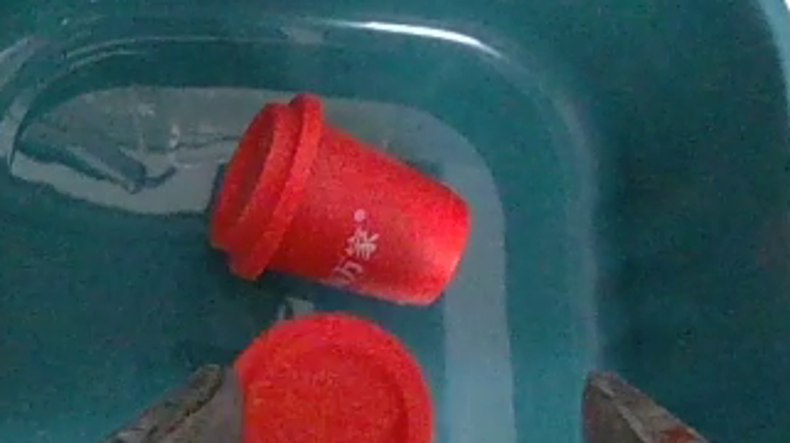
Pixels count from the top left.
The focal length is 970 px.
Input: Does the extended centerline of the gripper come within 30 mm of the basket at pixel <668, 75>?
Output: No
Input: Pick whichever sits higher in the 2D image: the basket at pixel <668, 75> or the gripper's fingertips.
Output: The basket at pixel <668, 75>
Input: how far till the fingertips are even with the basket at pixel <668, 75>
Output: 68 mm
